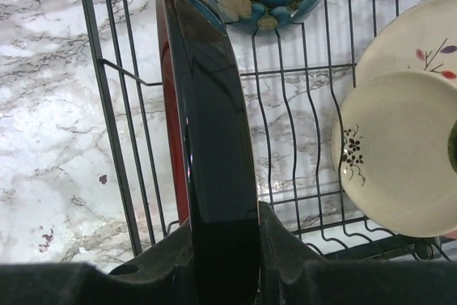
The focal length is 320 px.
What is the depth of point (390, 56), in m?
0.30
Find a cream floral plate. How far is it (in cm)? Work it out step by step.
Pixel: (417, 159)
Endpoints: (386, 74), (443, 234)
Apparent span = √((443 - 386)² + (234 - 74)²) = 170 px
Actual span ≈ 14.5 cm
Depth = focal length × actual span / apparent span = 320 × 14.5 / 170 = 27.3 cm
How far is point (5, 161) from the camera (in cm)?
29.4
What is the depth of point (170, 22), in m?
0.10
